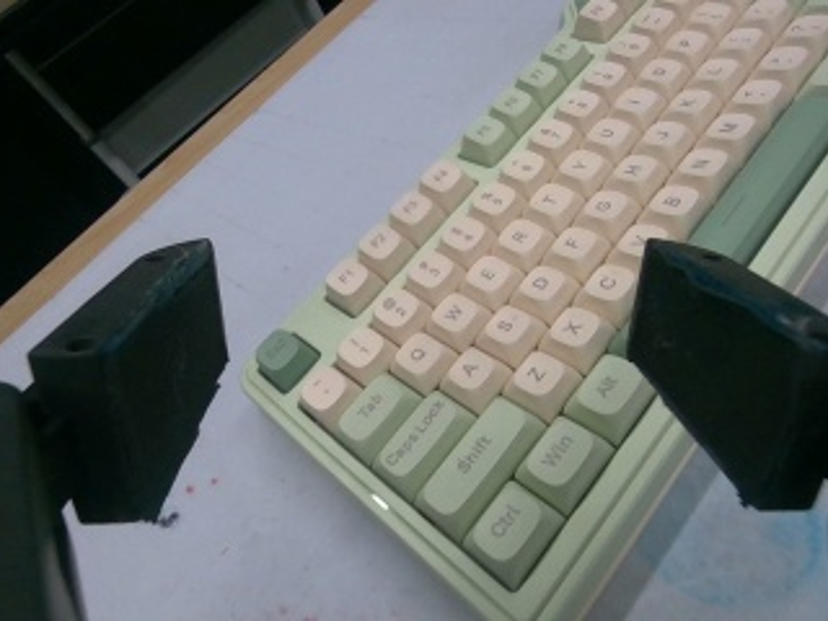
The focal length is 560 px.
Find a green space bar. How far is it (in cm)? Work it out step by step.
Location: (730, 234)
Endpoints: (750, 161), (796, 195)
Size in pixels = √((796 - 750)² + (195 - 161)²) = 57 px
Actual size ≈ 1.7 cm
Depth = focal length · actual size / size in pixels = 560 · 1.7 / 57 = 16.7 cm
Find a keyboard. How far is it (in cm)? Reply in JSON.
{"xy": [697, 122], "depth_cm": 20.2}
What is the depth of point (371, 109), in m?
0.362
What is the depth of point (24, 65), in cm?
131.7
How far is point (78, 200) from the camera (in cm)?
153.5
